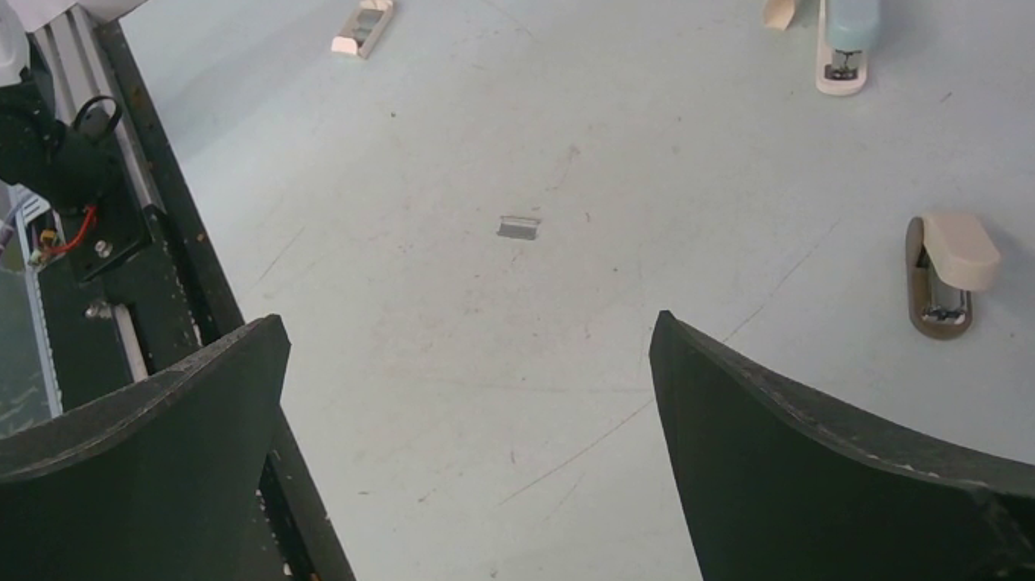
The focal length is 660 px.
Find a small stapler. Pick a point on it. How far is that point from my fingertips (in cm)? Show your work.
Where the fingertips would meet: pixel (465, 333), depth ≈ 14.9 cm
Small stapler: pixel (953, 257), depth ≈ 31.0 cm
Ahead = object depth − fingertip depth = 31.0 − 14.9 = 16.1 cm
Right of the fingertips ≈ 23.1 cm
Down from the fingertips ≈ -1.7 cm
Distance = √(ahead² + right² + down²) = √(16.1² + 23.1² + (-1.7)²) = 28.2 cm
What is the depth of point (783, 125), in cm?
43.3
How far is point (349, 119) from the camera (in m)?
0.549
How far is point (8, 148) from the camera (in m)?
0.489
